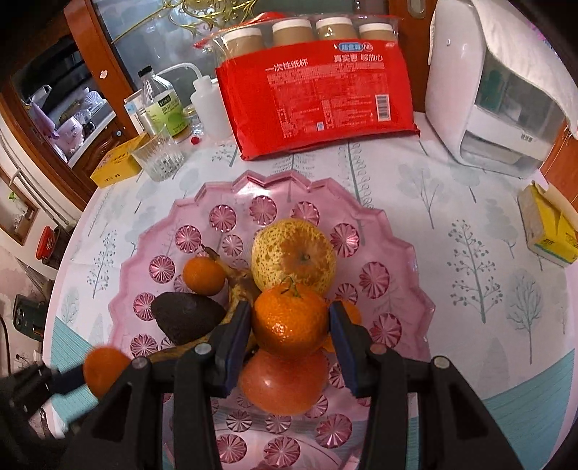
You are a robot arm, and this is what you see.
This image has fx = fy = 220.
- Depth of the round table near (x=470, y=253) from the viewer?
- From the viewpoint of this photo, the round table near (x=470, y=253) is 0.20 metres away.
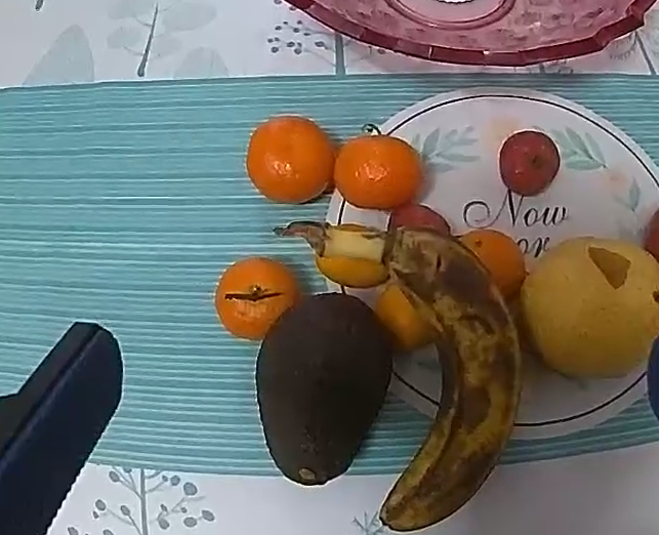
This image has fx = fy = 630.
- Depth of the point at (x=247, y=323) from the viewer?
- From the viewpoint of this photo, the point at (x=247, y=323) is 0.29 metres away.
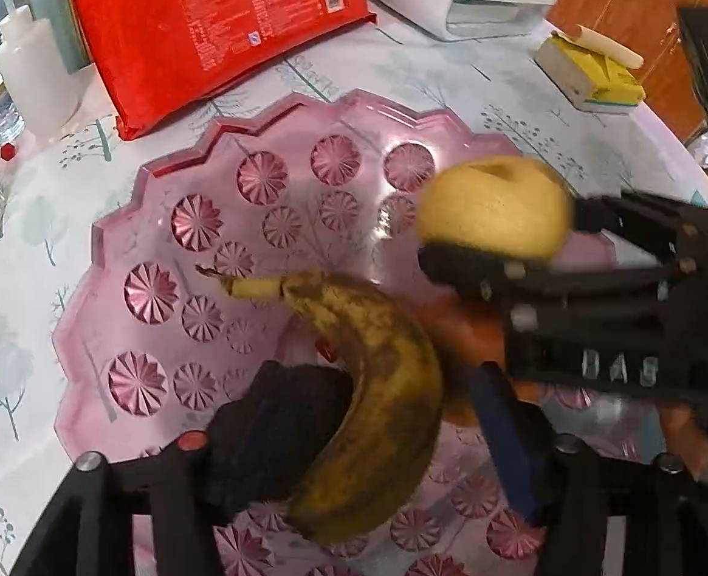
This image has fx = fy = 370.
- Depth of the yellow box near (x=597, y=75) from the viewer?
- From the viewpoint of this photo, the yellow box near (x=597, y=75) is 0.31 metres away.
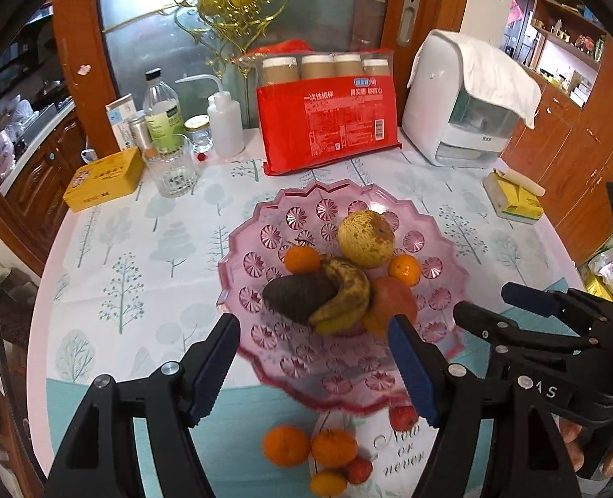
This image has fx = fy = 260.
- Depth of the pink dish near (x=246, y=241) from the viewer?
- From the viewpoint of this photo, the pink dish near (x=246, y=241) is 0.28 metres away.
